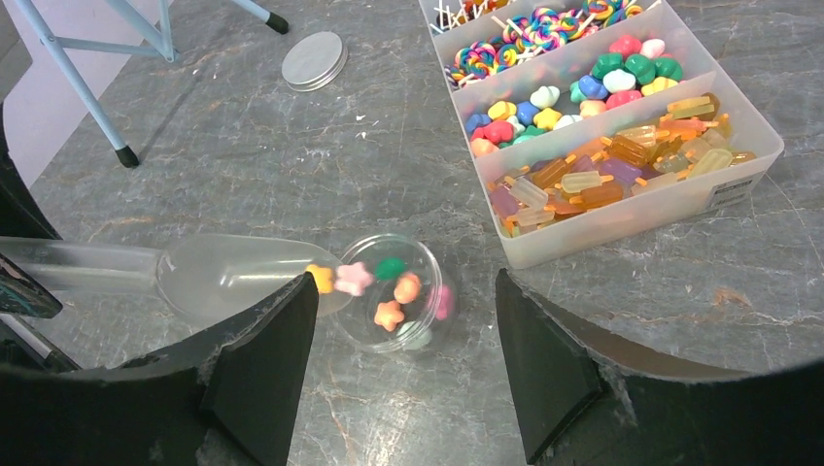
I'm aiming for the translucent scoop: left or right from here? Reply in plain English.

The translucent scoop is positioned to the gripper's left.

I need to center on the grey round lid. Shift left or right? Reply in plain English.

The grey round lid lies to the gripper's left.

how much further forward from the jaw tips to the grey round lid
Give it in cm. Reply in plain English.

Looking down the gripper's axis, the fingertips are behind the grey round lid by 39 cm.

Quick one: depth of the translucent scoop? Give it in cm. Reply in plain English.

The range from the camera to the translucent scoop is 26 cm.

